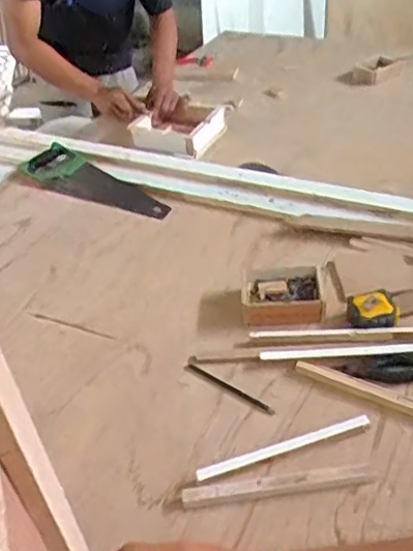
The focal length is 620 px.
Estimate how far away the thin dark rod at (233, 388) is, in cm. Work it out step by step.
Endpoints: (186, 364), (274, 412)
Real size ≈ 15.2 cm
Size in the image = √((274 - 186)² + (412 - 364)²) = 100 px
Depth = focal length × real size / size in the image = 620 × 15.2 / 100 = 94.2 cm
